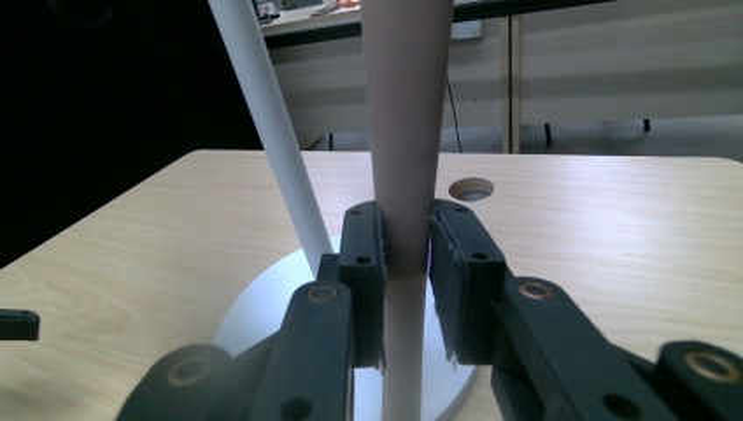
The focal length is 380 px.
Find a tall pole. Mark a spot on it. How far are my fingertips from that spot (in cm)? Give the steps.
Where the fingertips would meet: at (401, 232), depth ≈ 11.2 cm
Tall pole: at (267, 132), depth ≈ 20.7 cm
Forward = object depth - fingertip depth = 20.7 - 11.2 = 9.5 cm
Right of the fingertips ≈ -6.5 cm
Down from the fingertips ≈ -4.9 cm
Distance = √(forward² + right² + down²) = √(9.5² + (-6.5)² + (-4.9)²) = 12.5 cm
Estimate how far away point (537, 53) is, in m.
1.297
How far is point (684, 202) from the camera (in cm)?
33.7
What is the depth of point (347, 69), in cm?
162.7
